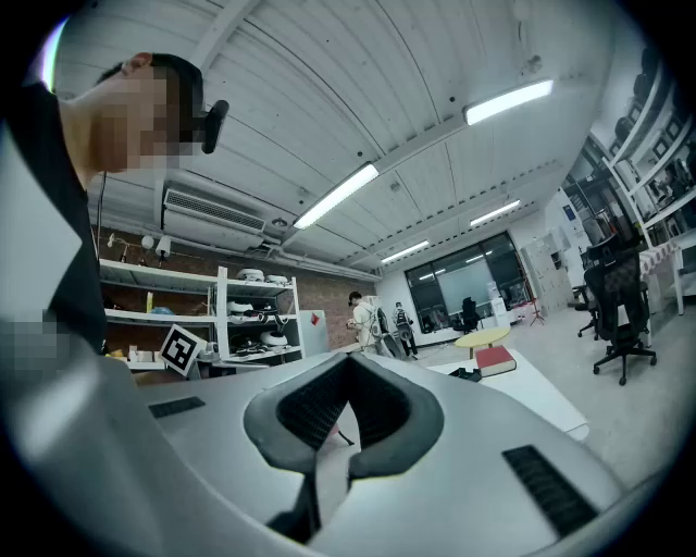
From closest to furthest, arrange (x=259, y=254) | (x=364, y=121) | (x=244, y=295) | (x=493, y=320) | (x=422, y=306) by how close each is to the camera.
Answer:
(x=364, y=121) < (x=244, y=295) < (x=259, y=254) < (x=493, y=320) < (x=422, y=306)

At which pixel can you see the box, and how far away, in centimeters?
[467,373], 63.5 centimeters

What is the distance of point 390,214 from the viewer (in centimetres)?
293.5

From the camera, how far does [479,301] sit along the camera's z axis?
3.96 metres

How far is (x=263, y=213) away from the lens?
88.14 inches

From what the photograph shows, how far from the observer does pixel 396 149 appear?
1.62 meters

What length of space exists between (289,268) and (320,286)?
848 mm

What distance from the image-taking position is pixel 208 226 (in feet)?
5.53

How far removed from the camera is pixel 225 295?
5.151 ft

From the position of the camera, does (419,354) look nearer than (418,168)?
No

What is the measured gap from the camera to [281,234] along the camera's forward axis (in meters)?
2.84

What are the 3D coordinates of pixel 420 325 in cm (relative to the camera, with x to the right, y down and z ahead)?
(226.9, 167.0, 484.6)

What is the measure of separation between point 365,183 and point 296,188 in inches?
37.14

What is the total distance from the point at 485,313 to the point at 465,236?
234.4cm

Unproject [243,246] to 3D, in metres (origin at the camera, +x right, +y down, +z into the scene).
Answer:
(-1.632, -0.412, 2.297)

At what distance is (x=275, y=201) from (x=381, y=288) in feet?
14.91

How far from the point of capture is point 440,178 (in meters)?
2.18

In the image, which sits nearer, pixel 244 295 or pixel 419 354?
pixel 244 295
